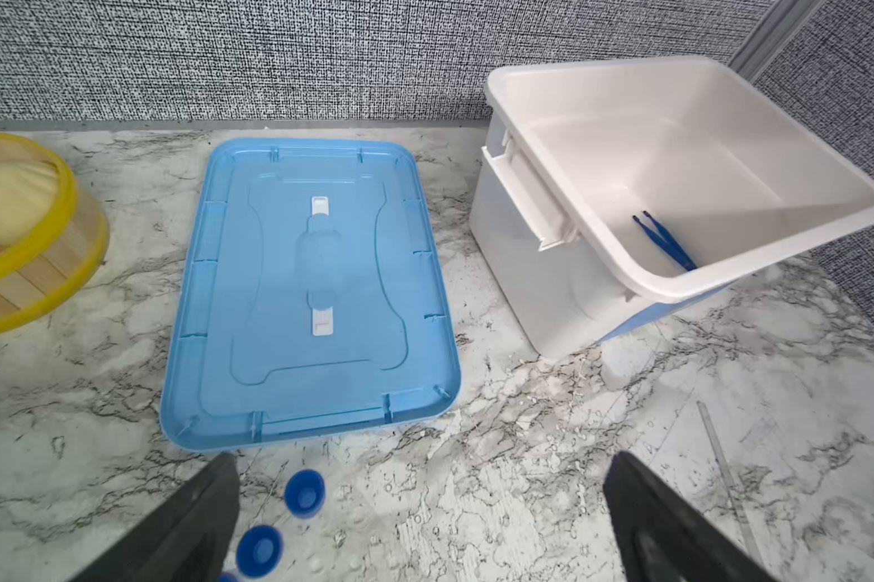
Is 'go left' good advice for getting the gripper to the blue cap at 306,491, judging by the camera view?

yes

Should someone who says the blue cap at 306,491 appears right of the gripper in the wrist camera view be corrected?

yes

